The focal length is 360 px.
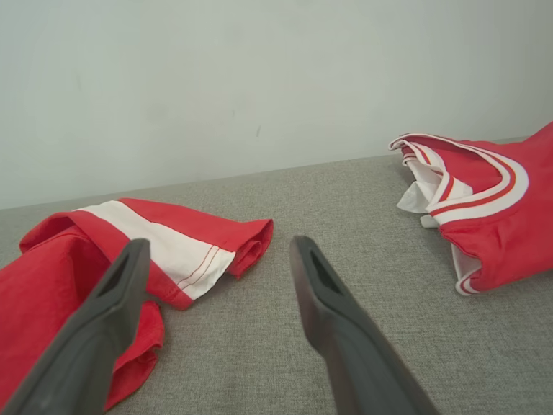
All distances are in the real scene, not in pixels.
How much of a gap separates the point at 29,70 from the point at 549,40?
70.2 cm

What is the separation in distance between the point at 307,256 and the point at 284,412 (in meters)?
0.111

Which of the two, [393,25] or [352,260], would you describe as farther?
[393,25]

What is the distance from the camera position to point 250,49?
470 mm

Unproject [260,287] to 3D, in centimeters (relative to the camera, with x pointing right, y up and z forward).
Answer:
(-1.1, -5.3, 23.6)

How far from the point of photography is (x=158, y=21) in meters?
0.453

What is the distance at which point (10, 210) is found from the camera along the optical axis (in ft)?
1.443

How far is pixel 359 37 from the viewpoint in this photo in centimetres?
46.3

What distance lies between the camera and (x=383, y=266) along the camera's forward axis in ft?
0.785

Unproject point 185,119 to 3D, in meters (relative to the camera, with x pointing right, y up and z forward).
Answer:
(-0.137, 0.132, 0.522)

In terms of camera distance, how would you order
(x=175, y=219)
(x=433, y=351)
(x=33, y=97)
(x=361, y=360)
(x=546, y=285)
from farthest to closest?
(x=33, y=97) > (x=175, y=219) > (x=546, y=285) > (x=433, y=351) > (x=361, y=360)

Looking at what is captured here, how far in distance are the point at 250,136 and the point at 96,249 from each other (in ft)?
1.184

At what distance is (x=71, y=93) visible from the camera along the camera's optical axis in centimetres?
50.3

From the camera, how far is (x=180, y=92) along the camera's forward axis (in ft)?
1.642

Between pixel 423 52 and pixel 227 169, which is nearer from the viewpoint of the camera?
pixel 423 52

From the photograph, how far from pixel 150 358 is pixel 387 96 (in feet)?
1.455

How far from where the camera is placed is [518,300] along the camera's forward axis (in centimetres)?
20.6

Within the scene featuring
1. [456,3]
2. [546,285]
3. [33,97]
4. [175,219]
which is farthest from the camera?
[33,97]

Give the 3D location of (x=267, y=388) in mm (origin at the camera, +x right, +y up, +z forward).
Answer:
(-5, -93, 180)

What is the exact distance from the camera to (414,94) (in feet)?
1.631

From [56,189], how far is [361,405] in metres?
0.669

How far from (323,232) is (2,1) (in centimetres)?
54.3

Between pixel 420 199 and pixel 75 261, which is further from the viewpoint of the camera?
pixel 420 199
